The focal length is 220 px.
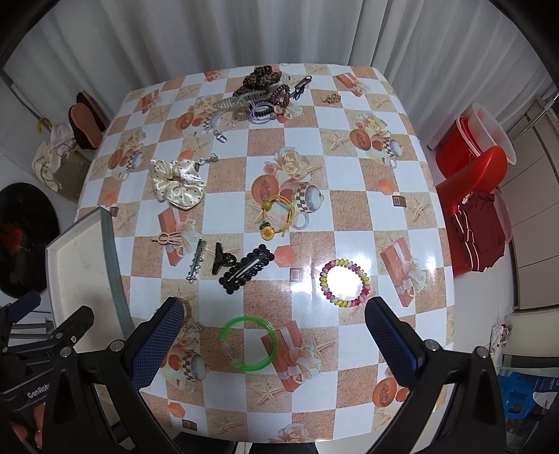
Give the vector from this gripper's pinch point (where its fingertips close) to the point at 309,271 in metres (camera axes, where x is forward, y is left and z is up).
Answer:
(0.160, -0.047, -0.008)

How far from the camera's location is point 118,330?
263mm

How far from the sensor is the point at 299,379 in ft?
0.817

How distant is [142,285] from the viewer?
0.289 meters

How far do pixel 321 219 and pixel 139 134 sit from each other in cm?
42.8

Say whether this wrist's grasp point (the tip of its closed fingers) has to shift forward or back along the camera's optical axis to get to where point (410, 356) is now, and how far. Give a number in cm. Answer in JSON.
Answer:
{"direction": "back", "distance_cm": 6.9}

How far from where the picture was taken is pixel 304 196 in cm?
31.7

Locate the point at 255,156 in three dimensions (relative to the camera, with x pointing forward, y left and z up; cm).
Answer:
(34.1, 3.1, 13.7)

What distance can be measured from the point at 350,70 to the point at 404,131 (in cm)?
23.5

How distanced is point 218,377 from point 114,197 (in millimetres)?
370

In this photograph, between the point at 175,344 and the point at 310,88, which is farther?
the point at 310,88

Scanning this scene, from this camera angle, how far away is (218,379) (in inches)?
9.87

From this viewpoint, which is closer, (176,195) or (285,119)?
(176,195)

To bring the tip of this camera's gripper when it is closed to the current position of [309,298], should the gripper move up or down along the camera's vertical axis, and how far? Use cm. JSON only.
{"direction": "down", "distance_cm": 4.4}

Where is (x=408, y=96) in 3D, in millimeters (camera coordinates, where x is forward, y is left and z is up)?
(624, -566, 598)

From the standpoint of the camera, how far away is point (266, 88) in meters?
0.352

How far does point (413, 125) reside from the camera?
2.589 ft

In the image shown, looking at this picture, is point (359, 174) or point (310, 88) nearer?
point (359, 174)

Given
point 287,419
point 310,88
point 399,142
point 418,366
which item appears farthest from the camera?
point 310,88

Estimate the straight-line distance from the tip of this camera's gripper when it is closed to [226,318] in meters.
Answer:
0.176

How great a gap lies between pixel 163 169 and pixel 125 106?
375mm

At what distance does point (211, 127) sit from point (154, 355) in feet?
1.305

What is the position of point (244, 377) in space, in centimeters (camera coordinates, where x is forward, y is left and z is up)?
(25.2, 4.1, -19.2)

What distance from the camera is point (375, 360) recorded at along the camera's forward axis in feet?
0.818

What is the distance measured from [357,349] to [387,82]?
603 millimetres

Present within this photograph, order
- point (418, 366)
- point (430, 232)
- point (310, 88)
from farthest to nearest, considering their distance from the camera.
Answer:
point (310, 88) > point (430, 232) > point (418, 366)

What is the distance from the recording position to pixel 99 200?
33.0 centimetres
